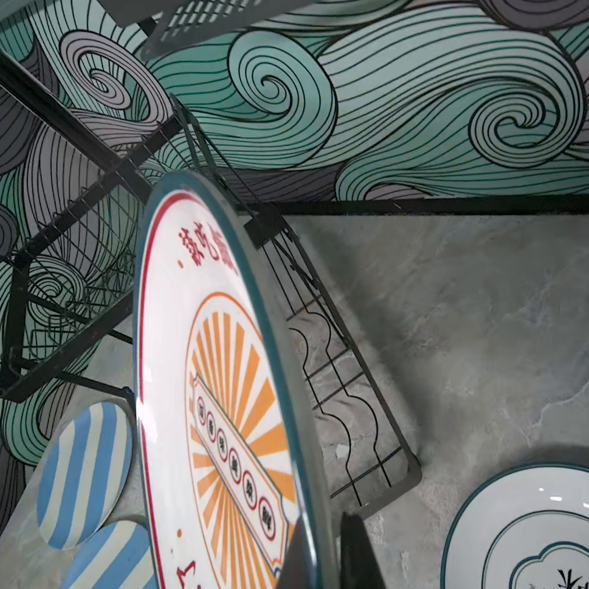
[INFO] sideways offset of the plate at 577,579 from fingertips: 21.0cm to the right
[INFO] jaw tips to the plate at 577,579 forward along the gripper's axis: 13.8cm
